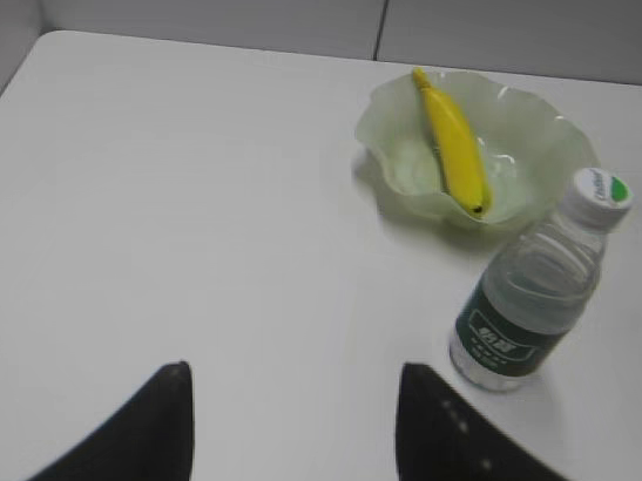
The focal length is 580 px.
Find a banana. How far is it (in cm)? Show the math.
Position in the image: (465, 182)
Endpoints: (438, 145), (474, 135)
Size in pixels = √((474 - 438)² + (145 - 135)²) = 37 px
Physical size ≈ 3.3 cm
Distance = focal length × physical size / size in pixels = 580 × 3.3 / 37 = 51.7 cm
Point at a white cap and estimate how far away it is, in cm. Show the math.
Position in the image: (599, 200)
Endpoints: (584, 225), (611, 174)
Size in pixels = √((611 - 584)² + (225 - 174)²) = 58 px
Physical size ≈ 3.1 cm
Distance = focal length × physical size / size in pixels = 580 × 3.1 / 58 = 31.0 cm
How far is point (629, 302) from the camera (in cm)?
47.0
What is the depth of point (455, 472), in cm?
8.4
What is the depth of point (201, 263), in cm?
45.6
